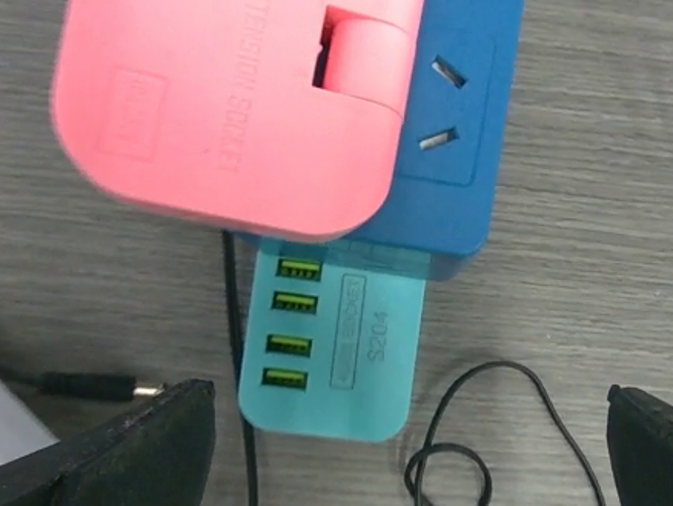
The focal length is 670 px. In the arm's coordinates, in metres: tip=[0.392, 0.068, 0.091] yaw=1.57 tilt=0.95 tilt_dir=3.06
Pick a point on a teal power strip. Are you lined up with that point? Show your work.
Teal power strip: pixel (332, 337)
Where the gripper would land if lowered vertically: (395, 392)
Gap right in the picture ≈ -0.018 m
Gap up in the picture ≈ 0.016 m
Picture right, in the arm's axes = (cos(yaw), sin(yaw)) = (cos(1.57), sin(1.57)) = (0.001, 1.000)
Picture up, in the arm's axes = (-sin(yaw), cos(yaw)) = (-1.000, 0.001)
Move = gap right · picture right + gap up · picture up = -0.018 · (0.001, 1.000) + 0.016 · (-1.000, 0.001) = (-0.016, -0.018) m
New position = tip + move = (0.392, 0.068) + (-0.016, -0.018) = (0.376, 0.050) m
Length of the move = √((-0.016)² + (-0.018)²) = 0.024 m
Lined up (within 0.02 m)? 0.024 ≥ 0.02, so no
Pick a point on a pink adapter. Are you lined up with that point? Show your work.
Pink adapter: pixel (237, 46)
Where the gripper would land if lowered vertically: (395, 392)
Gap right in the picture ≈ -0.033 m
Gap up in the picture ≈ 0.060 m
Picture right, in the arm's axes = (cos(yaw), sin(yaw)) = (cos(1.57), sin(1.57)) = (0.001, 1.000)
Picture up, in the arm's axes = (-sin(yaw), cos(yaw)) = (-1.000, 0.001)
Move = gap right · picture right + gap up · picture up = -0.033 · (0.001, 1.000) + 0.060 · (-1.000, 0.001) = (-0.060, -0.033) m
New position = tip + move = (0.392, 0.068) + (-0.060, -0.033) = (0.332, 0.035) m
Length of the move = √((-0.060)² + (-0.033)²) = 0.068 m
Lined up (within 0.02 m)? 0.068 ≥ 0.02, so no
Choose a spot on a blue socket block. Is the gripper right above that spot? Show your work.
Blue socket block: pixel (423, 234)
Where the gripper would land if lowered vertically: (395, 392)
Gap right in the picture ≈ 0.001 m
Gap up in the picture ≈ 0.034 m
Picture right, in the arm's axes = (cos(yaw), sin(yaw)) = (cos(1.57), sin(1.57)) = (0.001, 1.000)
Picture up, in the arm's axes = (-sin(yaw), cos(yaw)) = (-1.000, 0.001)
Move = gap right · picture right + gap up · picture up = 0.001 · (0.001, 1.000) + 0.034 · (-1.000, 0.001) = (-0.034, 0.001) m
New position = tip + move = (0.392, 0.068) + (-0.034, 0.001) = (0.358, 0.069) m
Length of the move = √((-0.034)² + 0.001²) = 0.034 m
Lined up (within 0.02 m)? 0.034 ≥ 0.02, so no
